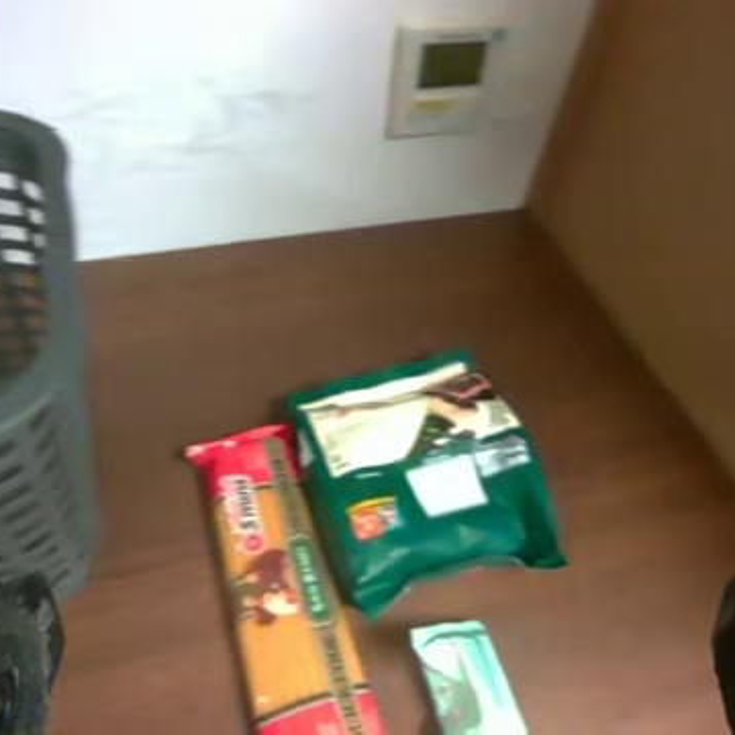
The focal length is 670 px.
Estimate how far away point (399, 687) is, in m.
0.509
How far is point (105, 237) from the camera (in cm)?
77.2
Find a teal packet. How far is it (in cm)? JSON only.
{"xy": [450, 676], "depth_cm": 47.7}
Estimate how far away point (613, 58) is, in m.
0.753
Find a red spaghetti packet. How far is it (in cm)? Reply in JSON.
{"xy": [305, 680], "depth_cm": 47.6}
